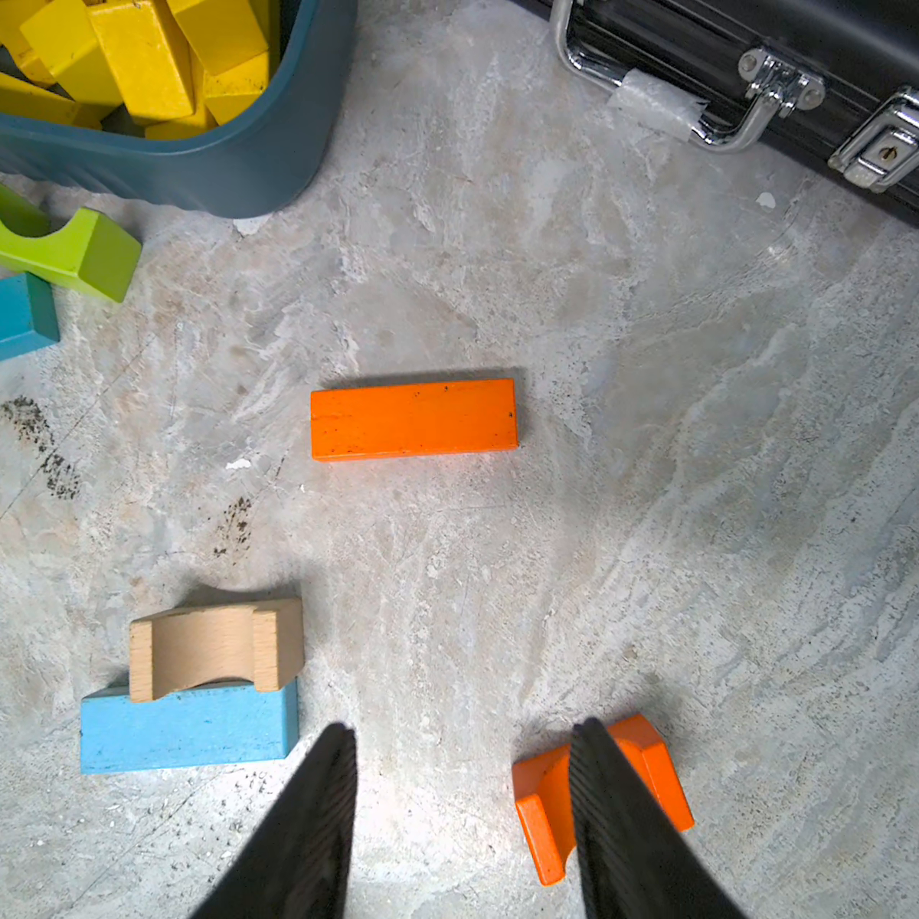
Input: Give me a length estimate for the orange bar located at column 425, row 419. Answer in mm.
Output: Maybe 89 mm.
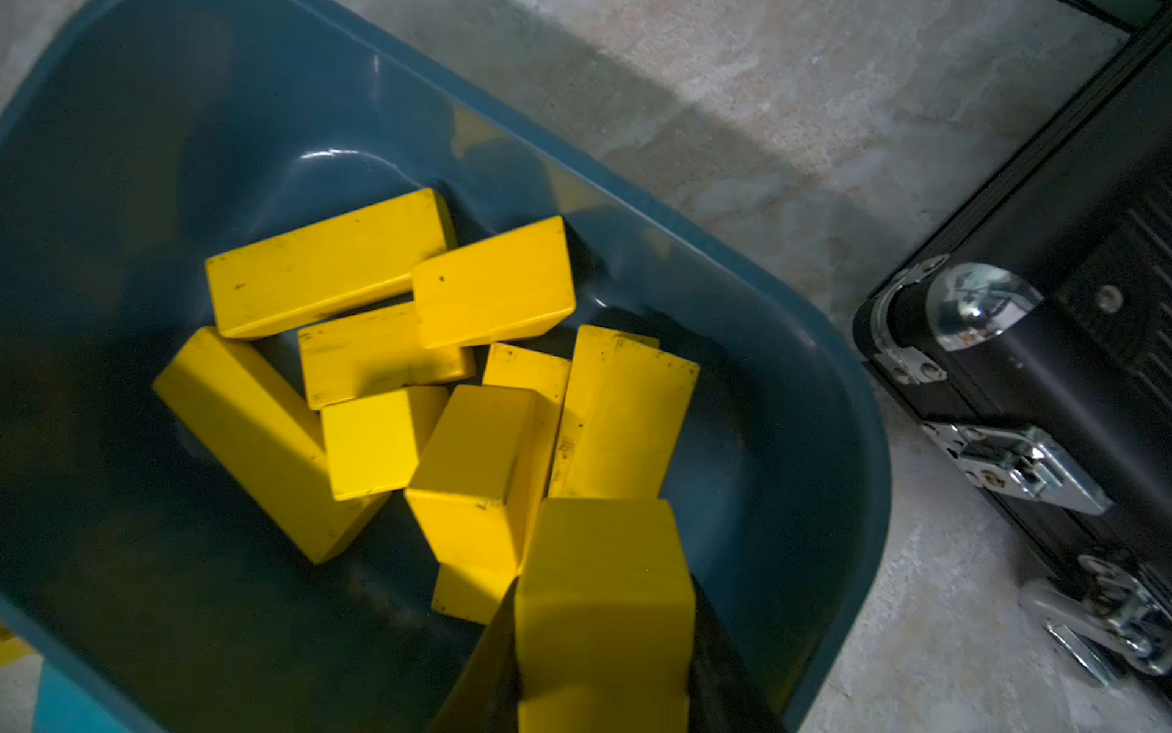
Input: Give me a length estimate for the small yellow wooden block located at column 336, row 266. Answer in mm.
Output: Maybe 91 mm.
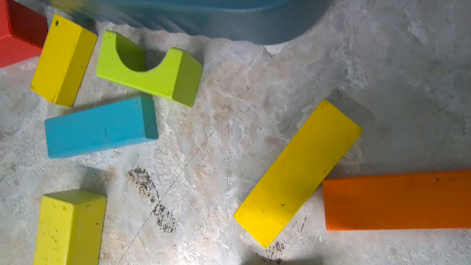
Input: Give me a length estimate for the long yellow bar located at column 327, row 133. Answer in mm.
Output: Maybe 89 mm.
